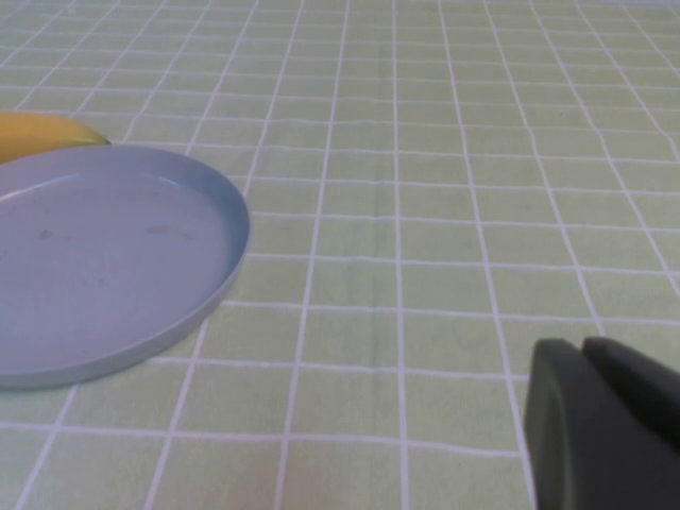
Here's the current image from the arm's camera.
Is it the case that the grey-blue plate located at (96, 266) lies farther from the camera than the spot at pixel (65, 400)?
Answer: yes
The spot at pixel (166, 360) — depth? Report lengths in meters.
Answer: 0.319
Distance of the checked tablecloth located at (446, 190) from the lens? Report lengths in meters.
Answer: 0.447
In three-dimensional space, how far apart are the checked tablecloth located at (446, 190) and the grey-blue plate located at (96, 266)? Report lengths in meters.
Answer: 0.233
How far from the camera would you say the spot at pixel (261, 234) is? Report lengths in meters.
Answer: 0.403
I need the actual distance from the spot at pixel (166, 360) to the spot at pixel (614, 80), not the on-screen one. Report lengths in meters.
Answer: 0.495
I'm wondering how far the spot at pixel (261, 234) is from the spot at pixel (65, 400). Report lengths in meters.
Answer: 0.154
